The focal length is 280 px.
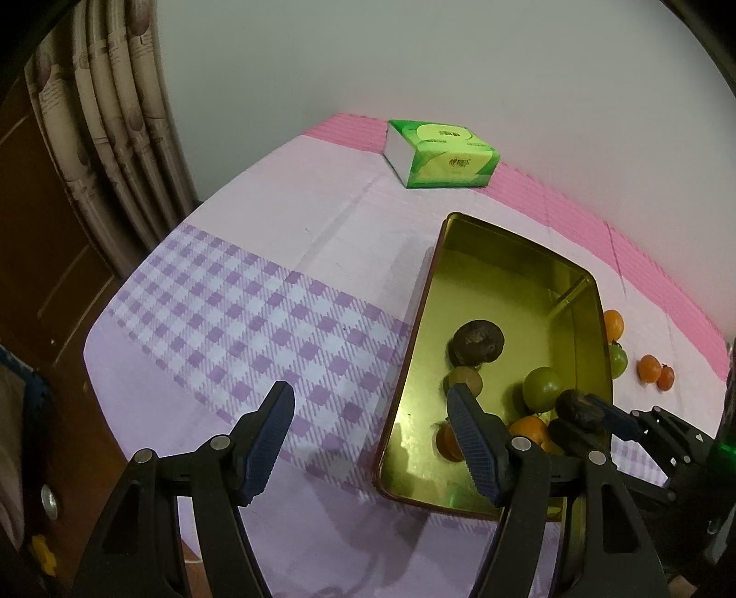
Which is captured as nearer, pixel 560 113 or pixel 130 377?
pixel 130 377

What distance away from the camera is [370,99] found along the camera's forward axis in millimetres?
428

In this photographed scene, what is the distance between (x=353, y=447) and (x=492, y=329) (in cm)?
13.3

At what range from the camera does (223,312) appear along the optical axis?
0.712 ft

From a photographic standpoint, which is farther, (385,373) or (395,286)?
(395,286)

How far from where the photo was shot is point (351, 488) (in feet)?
0.52

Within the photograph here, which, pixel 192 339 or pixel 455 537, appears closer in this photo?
pixel 455 537

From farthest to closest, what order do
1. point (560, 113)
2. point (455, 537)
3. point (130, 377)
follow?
point (560, 113) → point (130, 377) → point (455, 537)

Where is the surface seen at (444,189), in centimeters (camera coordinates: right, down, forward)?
(10.0, -16.1, 34.2)

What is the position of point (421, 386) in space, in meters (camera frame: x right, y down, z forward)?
(0.038, 0.055, 0.200)

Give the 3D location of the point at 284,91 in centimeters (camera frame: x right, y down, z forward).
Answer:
(-18.5, -47.8, 46.2)

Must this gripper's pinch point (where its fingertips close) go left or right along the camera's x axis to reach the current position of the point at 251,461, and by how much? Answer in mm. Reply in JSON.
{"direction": "left", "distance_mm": 34}

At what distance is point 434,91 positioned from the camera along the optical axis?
37.2 cm

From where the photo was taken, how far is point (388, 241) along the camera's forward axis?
275 millimetres

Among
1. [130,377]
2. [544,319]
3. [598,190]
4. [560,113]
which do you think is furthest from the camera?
[598,190]

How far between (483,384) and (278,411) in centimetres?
16.4

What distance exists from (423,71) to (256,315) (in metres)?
0.47

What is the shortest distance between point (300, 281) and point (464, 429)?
187mm

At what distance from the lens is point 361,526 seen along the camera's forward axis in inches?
5.74

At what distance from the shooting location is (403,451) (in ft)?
0.57

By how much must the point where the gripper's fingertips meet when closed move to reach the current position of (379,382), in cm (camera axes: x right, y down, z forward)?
(0.8, 1.7, 6.9)

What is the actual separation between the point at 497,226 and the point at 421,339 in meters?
0.13

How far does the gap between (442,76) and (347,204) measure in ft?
1.03

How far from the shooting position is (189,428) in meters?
0.16

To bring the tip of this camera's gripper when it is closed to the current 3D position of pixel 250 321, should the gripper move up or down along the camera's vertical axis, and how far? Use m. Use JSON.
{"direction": "up", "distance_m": 0.026}

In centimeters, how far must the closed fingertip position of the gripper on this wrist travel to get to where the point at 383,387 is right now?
7.2

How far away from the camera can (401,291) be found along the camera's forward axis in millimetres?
244
